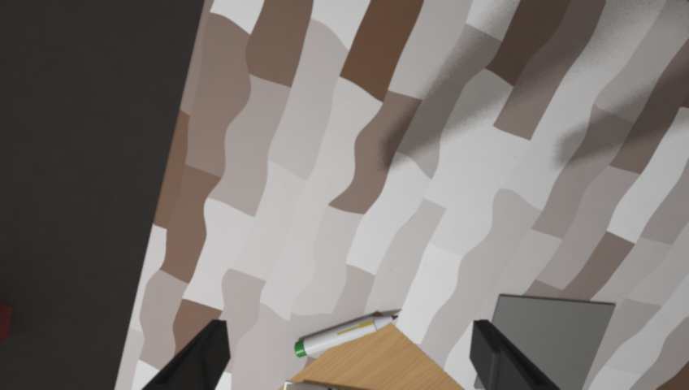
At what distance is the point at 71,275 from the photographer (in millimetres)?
1243

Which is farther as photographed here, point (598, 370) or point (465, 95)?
point (598, 370)

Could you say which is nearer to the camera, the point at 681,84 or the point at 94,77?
the point at 681,84

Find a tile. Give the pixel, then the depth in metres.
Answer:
(554, 334), 0.241 metres

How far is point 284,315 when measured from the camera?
9.37 inches

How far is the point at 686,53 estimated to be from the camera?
0.611 ft

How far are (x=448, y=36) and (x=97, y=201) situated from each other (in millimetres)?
1414

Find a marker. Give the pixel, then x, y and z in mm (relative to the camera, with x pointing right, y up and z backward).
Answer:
(341, 335), at (-2, -108, -230)

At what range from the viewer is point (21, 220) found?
1.174 meters

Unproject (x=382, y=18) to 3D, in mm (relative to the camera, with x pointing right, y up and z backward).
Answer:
(23, 106, -180)

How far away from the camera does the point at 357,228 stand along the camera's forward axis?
21.8 cm

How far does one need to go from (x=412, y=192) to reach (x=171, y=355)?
238 millimetres

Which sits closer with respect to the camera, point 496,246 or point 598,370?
point 496,246

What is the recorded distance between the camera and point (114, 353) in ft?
4.448

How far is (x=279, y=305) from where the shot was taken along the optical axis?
235 mm

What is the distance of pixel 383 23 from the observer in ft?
0.592

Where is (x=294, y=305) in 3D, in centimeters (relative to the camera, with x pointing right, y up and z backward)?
(-3.9, -8.7, -23.5)

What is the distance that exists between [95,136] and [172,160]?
1200mm

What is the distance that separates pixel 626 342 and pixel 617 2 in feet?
0.844
